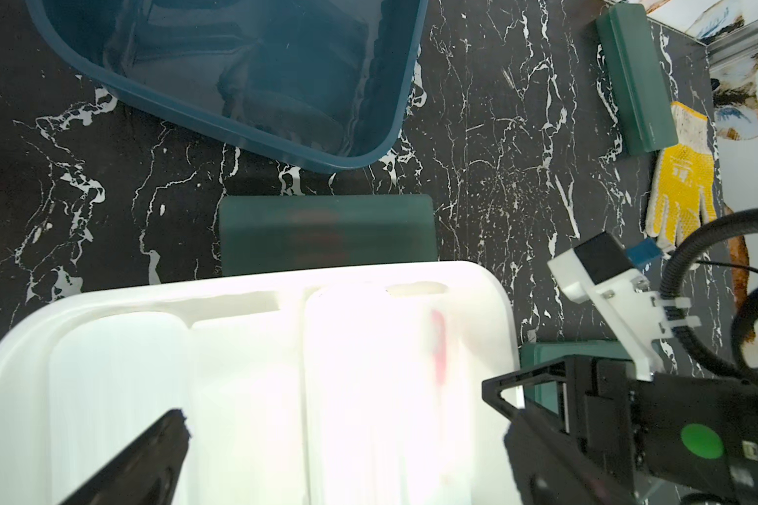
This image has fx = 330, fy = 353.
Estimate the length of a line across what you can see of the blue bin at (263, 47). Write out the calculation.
True span ≈ 23.5 cm
Edge pixels: (68, 62), (413, 62)
Span in pixels = 413 - 68 = 345 px
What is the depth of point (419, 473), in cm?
28.9
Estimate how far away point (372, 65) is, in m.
0.337
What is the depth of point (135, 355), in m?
0.211
